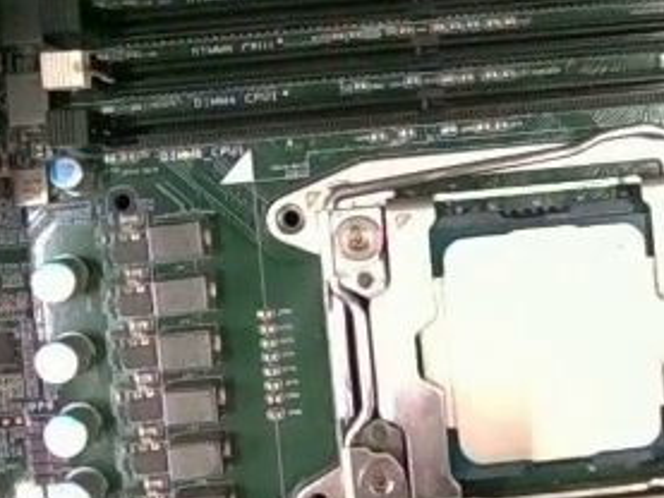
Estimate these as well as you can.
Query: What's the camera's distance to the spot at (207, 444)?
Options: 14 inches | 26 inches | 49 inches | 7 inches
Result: 7 inches
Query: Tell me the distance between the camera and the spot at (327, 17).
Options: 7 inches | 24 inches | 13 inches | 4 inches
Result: 7 inches
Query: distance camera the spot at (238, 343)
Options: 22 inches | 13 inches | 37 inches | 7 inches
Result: 7 inches
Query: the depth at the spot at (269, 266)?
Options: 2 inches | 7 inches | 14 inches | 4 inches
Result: 7 inches
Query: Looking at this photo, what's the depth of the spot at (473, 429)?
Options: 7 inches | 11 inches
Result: 7 inches
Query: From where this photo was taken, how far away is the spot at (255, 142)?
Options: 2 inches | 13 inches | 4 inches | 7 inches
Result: 7 inches
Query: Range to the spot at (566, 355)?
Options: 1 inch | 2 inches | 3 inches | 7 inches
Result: 7 inches
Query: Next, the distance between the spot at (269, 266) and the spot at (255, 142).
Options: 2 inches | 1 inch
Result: 1 inch
